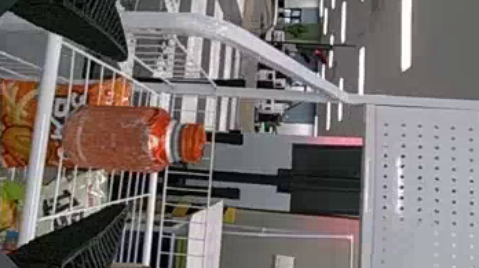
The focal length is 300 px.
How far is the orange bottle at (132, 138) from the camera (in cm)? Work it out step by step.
Physical span ≈ 13.4 cm
Edges: (63, 136), (204, 141)
Span in pixels = √((204 − 63)² + (141 − 136)²) = 141 px
Distance = focal length × physical span / span in pixels = 300 × 13.4 / 141 = 28.5 cm
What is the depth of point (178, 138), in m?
0.286
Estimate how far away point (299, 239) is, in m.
2.001
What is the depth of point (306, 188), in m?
1.342
